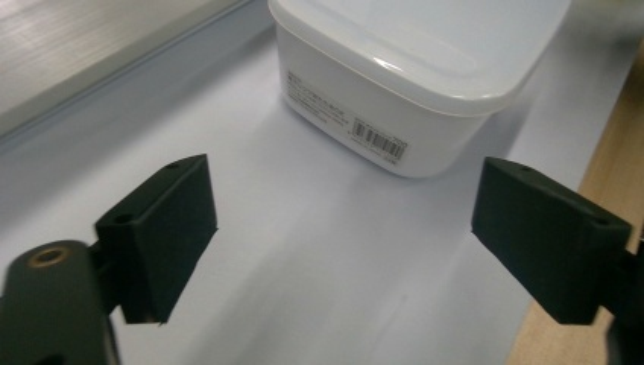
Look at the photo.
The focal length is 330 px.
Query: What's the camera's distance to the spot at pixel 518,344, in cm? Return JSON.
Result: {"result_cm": 13.9}
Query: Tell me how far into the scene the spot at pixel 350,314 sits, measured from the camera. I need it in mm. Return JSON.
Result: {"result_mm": 134}
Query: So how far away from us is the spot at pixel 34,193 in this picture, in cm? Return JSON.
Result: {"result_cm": 14.9}
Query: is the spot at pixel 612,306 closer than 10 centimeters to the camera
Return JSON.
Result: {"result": true}
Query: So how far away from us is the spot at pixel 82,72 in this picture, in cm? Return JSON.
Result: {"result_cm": 17.0}
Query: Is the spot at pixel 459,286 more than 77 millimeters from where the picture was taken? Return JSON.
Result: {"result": true}
